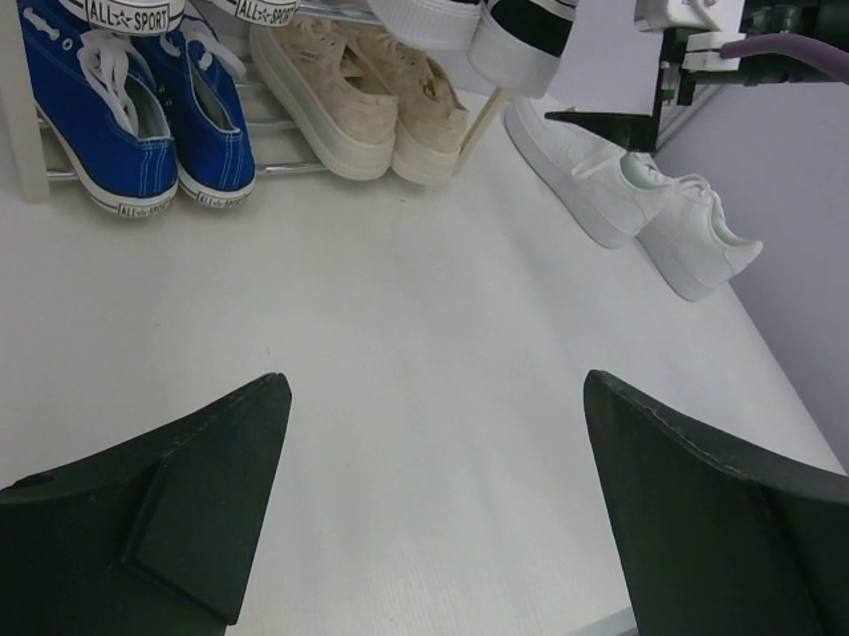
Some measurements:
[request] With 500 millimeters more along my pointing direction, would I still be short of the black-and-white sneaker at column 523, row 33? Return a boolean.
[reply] False
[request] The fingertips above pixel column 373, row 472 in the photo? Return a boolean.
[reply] True.
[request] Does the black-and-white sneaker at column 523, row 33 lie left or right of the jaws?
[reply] The black-and-white sneaker at column 523, row 33? right.
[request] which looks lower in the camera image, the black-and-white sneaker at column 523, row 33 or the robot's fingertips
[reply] The robot's fingertips are lower in the camera image.
